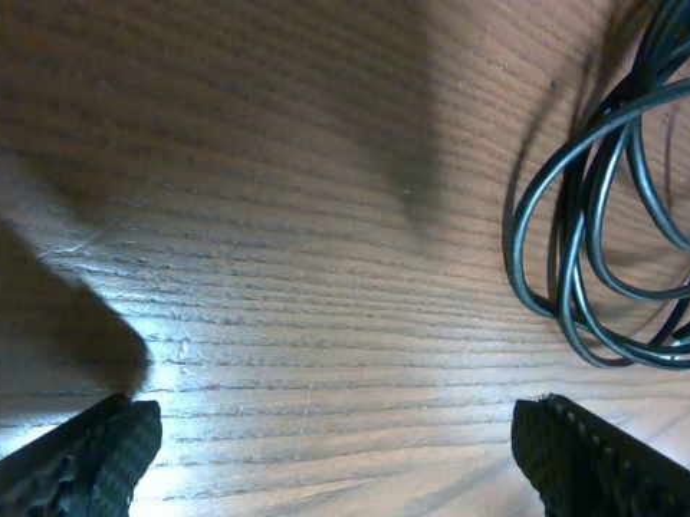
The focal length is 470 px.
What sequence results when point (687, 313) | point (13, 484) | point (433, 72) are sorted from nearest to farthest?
point (13, 484) → point (433, 72) → point (687, 313)

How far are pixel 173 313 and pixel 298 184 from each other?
0.124 feet

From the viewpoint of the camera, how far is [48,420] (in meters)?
0.091

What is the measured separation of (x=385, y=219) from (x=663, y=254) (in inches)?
6.40

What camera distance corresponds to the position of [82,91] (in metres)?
0.074

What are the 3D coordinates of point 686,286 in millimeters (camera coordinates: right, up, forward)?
(164, -13, 224)

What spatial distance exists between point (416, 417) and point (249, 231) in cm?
9.3

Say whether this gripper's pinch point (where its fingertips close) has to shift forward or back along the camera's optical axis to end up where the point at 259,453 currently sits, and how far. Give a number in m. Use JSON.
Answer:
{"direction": "forward", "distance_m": 0.029}

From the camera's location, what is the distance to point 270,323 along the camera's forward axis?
0.111 m

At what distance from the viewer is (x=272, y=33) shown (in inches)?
3.39

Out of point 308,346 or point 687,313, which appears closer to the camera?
point 308,346

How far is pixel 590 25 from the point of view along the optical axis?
0.427ft

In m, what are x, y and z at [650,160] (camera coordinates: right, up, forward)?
(0.113, 0.037, 0.173)

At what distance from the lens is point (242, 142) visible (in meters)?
0.091

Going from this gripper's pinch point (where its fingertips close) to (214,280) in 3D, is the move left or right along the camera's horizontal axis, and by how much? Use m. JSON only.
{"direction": "left", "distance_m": 0.025}

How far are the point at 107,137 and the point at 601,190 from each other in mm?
137

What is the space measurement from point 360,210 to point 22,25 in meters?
0.072

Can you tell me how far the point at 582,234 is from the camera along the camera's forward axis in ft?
0.534

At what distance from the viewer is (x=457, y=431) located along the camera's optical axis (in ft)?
0.569

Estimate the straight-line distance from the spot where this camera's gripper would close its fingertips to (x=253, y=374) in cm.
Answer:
2.8

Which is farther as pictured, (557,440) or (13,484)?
(557,440)

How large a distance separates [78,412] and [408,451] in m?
0.108

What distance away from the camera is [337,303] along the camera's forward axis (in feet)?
0.390

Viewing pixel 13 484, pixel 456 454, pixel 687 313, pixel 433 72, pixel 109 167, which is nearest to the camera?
pixel 13 484

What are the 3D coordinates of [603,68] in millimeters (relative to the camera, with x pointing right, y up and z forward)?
(77, 57, 140)

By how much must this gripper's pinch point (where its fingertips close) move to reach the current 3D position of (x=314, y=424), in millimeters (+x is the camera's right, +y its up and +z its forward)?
(-7, -13, 36)

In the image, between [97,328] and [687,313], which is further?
[687,313]
